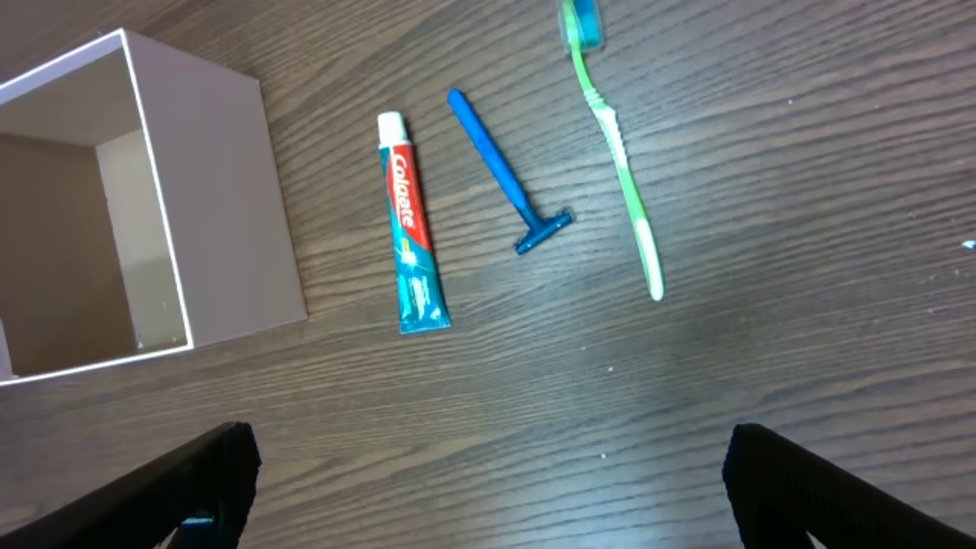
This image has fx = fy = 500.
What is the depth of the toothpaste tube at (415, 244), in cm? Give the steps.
True size ≈ 14.5 cm
Edge pixels: (400, 113), (425, 330)
Apparent size = √((425 - 400)² + (330 - 113)²) = 218 px
Distance = focal length × true size / apparent size = 500 × 14.5 / 218 = 33.3 cm
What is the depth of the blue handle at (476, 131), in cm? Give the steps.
True size ≈ 9.1 cm
Edge pixels: (450, 90), (525, 209)
Apparent size = √((525 - 450)² + (209 - 90)²) = 141 px
Distance = focal length × true size / apparent size = 500 × 9.1 / 141 = 32.3 cm
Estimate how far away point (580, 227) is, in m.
0.310
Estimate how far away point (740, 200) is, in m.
0.281
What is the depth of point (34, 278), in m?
0.365
